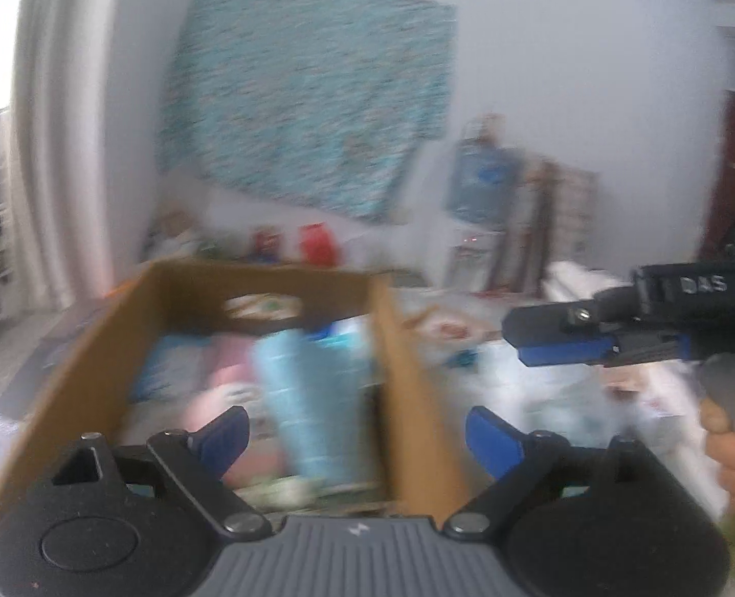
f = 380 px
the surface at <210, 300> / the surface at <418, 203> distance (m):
1.60
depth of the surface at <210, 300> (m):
0.43
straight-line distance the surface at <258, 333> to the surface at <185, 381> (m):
0.12
